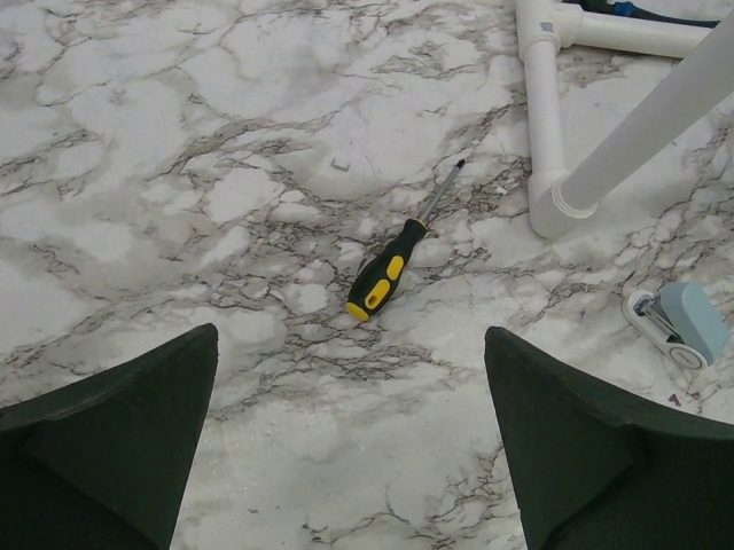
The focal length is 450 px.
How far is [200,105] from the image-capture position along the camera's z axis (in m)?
0.36

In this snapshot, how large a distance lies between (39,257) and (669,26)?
0.54 metres

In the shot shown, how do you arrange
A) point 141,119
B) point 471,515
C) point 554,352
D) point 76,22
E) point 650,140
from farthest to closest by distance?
1. point 76,22
2. point 141,119
3. point 554,352
4. point 471,515
5. point 650,140

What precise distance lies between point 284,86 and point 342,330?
0.21m

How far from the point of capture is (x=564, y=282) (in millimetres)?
338

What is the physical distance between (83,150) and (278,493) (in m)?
0.29

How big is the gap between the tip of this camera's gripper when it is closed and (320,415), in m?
0.16

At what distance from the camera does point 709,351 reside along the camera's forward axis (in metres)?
0.29

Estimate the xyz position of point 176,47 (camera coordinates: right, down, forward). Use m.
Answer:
(-0.165, -0.198, 0.378)

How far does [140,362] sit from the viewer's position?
0.358 ft

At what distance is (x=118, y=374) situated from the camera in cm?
10.1

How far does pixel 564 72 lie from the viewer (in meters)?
0.40

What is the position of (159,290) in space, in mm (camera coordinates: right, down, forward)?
(-147, 7, 313)

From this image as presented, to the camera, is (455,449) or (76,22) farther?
(76,22)

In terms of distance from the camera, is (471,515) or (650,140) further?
(471,515)

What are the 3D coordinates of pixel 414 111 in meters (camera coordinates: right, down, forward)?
(0.037, -0.141, 0.376)

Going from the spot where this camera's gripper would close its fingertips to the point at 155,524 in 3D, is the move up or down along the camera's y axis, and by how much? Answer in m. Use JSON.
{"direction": "down", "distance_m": 0.039}

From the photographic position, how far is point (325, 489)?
28.1 centimetres

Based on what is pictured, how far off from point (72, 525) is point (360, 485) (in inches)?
9.03

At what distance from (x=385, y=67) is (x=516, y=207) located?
167mm

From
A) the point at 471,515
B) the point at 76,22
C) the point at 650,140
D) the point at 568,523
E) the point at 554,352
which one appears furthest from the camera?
the point at 76,22

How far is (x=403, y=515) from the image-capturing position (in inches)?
11.04

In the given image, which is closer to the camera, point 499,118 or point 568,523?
point 568,523

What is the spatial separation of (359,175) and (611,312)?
0.22m

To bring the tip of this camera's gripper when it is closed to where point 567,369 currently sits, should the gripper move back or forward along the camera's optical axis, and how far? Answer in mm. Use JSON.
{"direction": "back", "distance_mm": 45}

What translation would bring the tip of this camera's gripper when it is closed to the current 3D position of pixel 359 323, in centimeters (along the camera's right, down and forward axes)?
(-0.1, 1.1, 16.7)

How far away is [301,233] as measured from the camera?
1.096 feet
